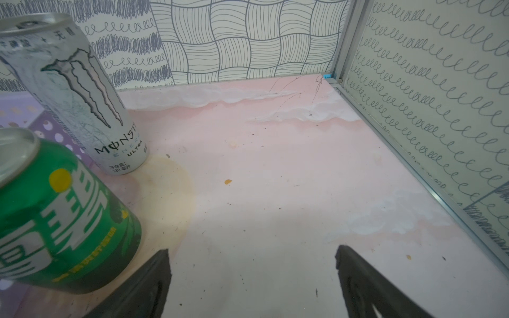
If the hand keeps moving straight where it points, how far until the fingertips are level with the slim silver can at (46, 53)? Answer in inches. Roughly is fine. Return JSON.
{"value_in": 3}
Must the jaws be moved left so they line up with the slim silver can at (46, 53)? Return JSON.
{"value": true}
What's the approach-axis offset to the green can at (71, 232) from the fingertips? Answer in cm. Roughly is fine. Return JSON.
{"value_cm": 1}
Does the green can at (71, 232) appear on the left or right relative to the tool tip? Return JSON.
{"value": "left"}
